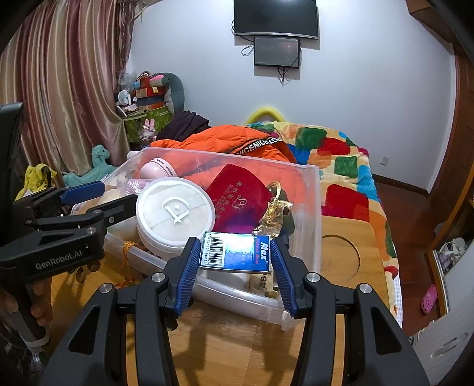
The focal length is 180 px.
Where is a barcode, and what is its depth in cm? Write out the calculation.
Location: (214, 249)
Endpoints: (204, 251), (224, 253)
Size in pixels = sqrt((224 - 204)^2 + (253 - 251)^2) = 20 px
Physical size ≈ 1.3 cm
Distance from the camera = focal length * physical size / size in pixels = 180 * 1.3 / 20 = 11.7 cm
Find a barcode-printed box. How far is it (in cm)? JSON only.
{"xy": [233, 252], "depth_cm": 11.6}
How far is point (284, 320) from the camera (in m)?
0.123
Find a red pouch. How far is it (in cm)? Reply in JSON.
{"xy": [240, 199], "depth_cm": 17.2}
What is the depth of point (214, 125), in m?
1.804
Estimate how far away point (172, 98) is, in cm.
157.4
